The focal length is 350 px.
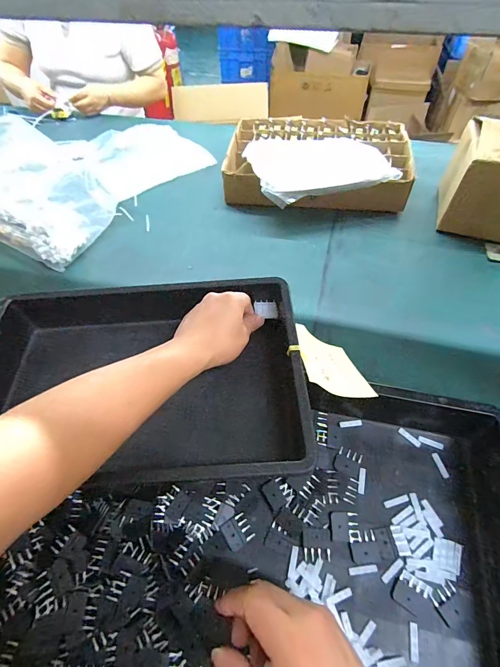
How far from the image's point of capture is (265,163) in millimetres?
736

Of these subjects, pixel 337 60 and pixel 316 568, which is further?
pixel 337 60

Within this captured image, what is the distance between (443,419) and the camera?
17.83 inches

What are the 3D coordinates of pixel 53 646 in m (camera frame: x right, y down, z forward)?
(-0.190, 0.301, 0.333)

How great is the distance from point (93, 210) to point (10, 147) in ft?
1.06

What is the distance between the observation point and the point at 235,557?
0.38m

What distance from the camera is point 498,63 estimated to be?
1705 mm

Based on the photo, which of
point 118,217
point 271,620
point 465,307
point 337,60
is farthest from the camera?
point 337,60

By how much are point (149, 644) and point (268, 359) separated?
1.010ft

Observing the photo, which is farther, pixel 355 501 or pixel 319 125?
pixel 319 125

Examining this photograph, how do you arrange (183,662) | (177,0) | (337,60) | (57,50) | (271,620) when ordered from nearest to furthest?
1. (177,0)
2. (271,620)
3. (183,662)
4. (57,50)
5. (337,60)

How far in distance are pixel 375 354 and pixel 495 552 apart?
267 mm

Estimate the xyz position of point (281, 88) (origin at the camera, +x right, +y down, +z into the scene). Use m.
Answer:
(0.205, -1.605, 2.273)

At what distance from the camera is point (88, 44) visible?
43.05 inches

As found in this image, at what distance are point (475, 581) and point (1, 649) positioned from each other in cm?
48.5

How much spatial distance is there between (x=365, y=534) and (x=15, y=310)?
503mm

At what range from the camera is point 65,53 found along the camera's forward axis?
1.13 m

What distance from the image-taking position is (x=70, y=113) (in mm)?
1104

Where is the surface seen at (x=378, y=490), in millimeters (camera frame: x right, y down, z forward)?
(155, 189, 416)

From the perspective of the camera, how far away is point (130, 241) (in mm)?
722

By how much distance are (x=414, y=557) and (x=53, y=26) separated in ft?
5.20

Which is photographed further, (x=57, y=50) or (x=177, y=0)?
(x=57, y=50)

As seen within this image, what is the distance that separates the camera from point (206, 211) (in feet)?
2.57
